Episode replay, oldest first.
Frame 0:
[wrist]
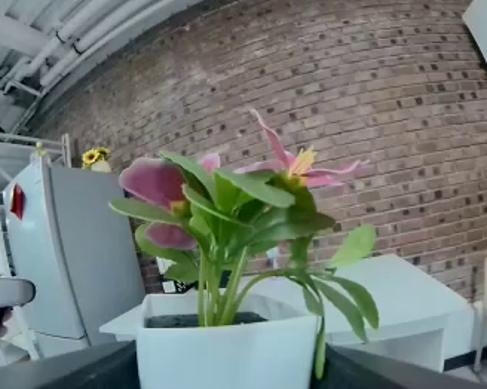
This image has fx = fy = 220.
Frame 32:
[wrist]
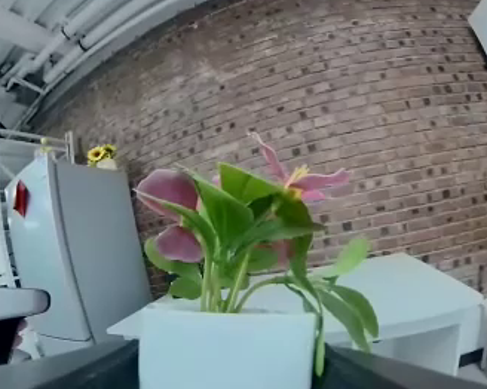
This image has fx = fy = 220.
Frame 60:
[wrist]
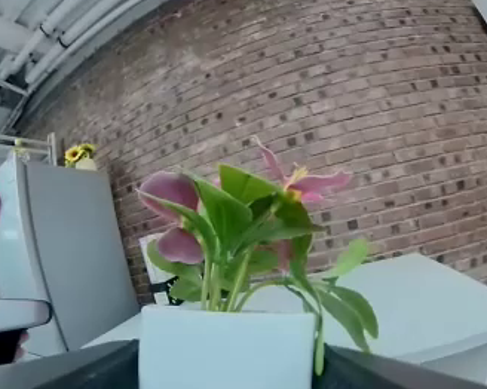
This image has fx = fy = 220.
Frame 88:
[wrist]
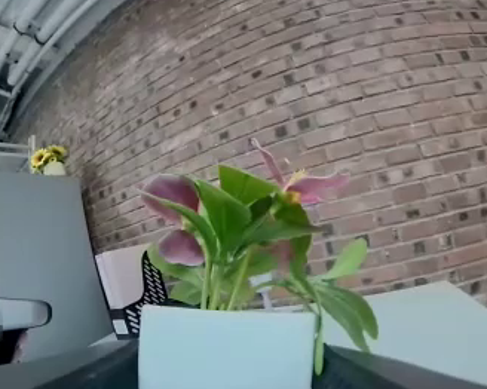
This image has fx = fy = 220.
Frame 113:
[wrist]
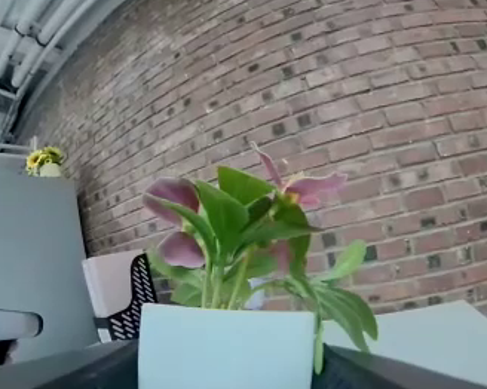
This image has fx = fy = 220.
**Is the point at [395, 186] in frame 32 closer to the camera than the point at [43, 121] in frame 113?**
yes

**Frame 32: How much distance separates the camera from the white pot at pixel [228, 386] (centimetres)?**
6.0

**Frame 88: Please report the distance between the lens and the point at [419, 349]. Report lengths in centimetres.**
30.5

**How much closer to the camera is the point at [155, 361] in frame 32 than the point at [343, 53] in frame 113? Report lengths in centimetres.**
56.6

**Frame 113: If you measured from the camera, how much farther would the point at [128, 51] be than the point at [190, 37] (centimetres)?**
15.6

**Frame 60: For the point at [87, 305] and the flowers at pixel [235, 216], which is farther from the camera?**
point at [87, 305]

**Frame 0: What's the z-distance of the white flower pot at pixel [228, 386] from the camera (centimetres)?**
5.9

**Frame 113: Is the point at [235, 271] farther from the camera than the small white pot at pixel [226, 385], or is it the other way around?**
point at [235, 271]

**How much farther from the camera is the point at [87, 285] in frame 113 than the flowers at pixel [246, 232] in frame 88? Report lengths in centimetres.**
53.4

